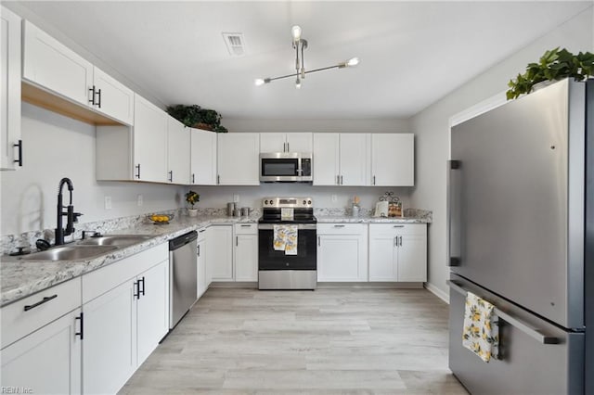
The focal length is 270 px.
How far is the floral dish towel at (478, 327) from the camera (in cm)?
145.6
